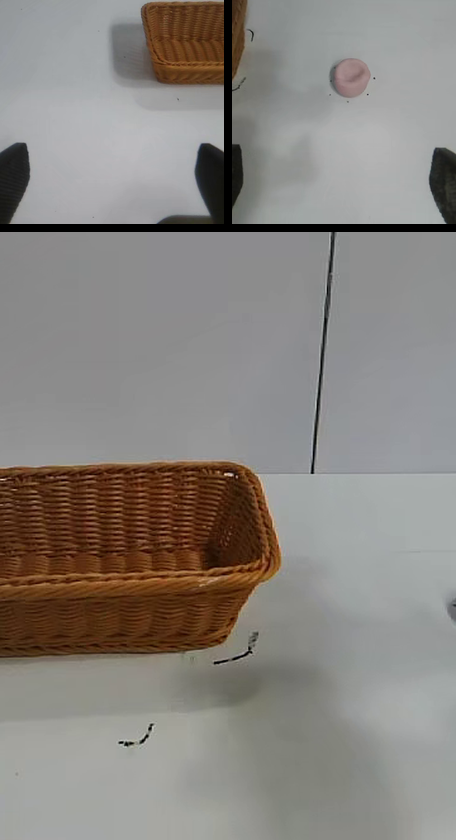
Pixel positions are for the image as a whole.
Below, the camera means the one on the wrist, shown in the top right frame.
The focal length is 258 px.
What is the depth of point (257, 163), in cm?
40.5
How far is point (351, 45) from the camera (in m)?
0.501
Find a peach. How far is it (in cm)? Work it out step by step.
Pixel: (350, 77)
Endpoints: (350, 58), (350, 97)
Size in pixels = 97 - 58 = 39 px
True size ~ 6.5 cm
Depth = focal length * true size / size in pixels = 258 * 6.5 / 39 = 43.0 cm
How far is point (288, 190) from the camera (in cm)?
38.3
